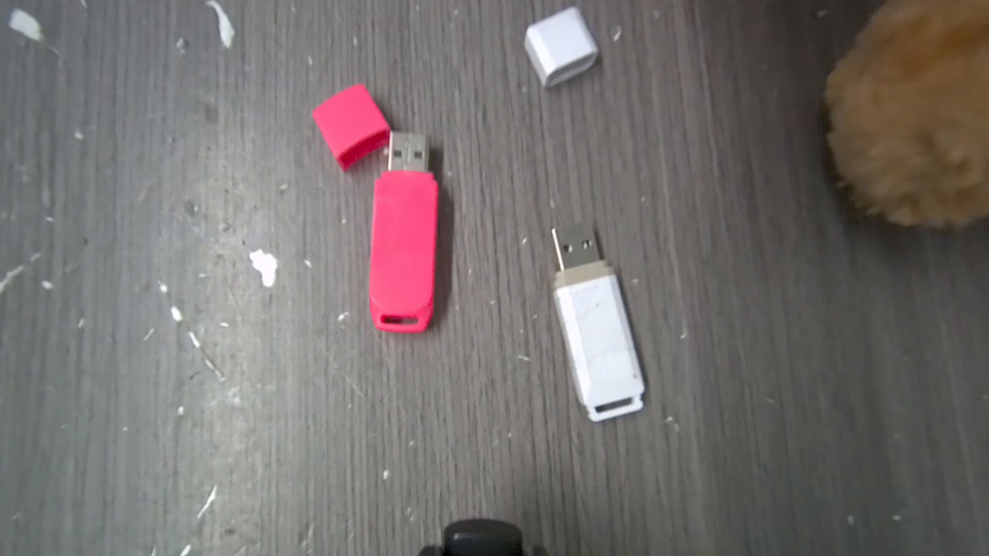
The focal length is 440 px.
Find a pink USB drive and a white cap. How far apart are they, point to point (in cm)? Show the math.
Pink USB drive: at (405, 193), depth ≈ 12.6 cm
White cap: at (562, 49), depth ≈ 13.4 cm
Gap in the image plane ≈ 6.4 cm
Depth gap = 13.4 − 12.6 = 0.8 cm
Distance = √(gap in the image plane² + depth gap²) = √(6.4² + 0.8²) = 6.4 cm
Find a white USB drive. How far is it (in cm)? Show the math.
Position in the image: (588, 300)
Opposite edges: (562, 328), (626, 312)
Size in the image = √((626 − 562)² + (328 − 312)²) = 66 px
Physical size ≈ 1.9 cm
Depth = focal length × physical size / size in the image = 440 × 1.9 / 66 = 12.7 cm
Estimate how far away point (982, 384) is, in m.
0.136
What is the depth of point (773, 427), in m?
0.132
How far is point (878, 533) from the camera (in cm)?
13.0
